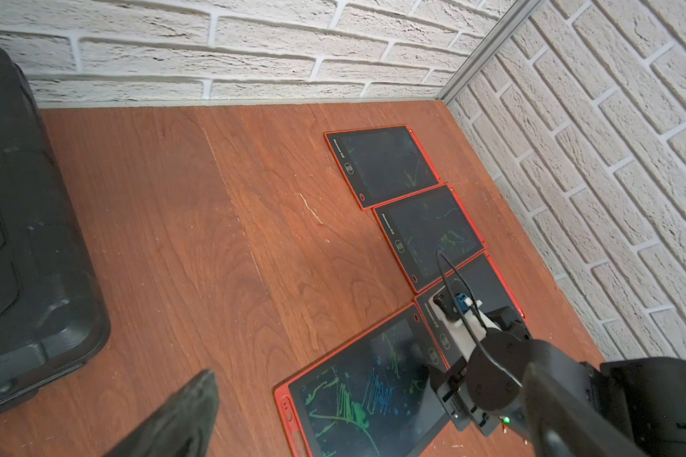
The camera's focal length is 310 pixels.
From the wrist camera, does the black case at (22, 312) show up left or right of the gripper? left
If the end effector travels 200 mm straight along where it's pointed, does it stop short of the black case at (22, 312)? No.
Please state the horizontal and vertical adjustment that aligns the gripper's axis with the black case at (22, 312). 232 mm left / 65 mm down.
